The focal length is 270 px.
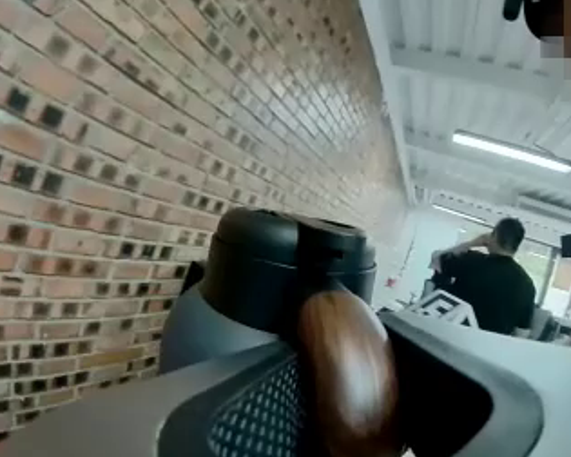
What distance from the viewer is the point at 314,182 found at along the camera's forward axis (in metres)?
1.508

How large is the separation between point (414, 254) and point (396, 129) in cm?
292.6

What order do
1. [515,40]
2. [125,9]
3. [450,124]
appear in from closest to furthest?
[125,9]
[515,40]
[450,124]

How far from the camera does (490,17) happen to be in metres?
1.111

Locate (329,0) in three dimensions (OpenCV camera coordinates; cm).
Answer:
(15.3, -98.7, 92.6)

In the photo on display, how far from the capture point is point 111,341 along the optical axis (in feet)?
2.540

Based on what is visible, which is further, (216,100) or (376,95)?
(376,95)

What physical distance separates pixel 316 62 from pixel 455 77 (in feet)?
4.643

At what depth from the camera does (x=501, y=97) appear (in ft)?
5.988

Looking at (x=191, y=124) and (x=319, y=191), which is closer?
(x=191, y=124)

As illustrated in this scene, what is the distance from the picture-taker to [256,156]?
102.1 centimetres

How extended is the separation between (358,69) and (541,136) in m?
2.393

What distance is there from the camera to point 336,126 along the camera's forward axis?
4.780ft

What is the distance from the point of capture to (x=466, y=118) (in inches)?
97.41

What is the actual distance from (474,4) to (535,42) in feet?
1.761

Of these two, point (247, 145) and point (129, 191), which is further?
point (247, 145)

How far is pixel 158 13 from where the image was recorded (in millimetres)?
502

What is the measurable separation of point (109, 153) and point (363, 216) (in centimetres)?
244.3

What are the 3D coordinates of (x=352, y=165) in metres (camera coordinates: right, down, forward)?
(0.490, -0.461, 1.934)

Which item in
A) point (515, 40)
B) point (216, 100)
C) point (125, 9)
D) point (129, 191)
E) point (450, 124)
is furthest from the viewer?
point (450, 124)

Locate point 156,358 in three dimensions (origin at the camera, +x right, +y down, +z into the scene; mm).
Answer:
(-473, 477, 964)

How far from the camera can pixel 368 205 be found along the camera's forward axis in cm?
277.3

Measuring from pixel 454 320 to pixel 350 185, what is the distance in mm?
1868
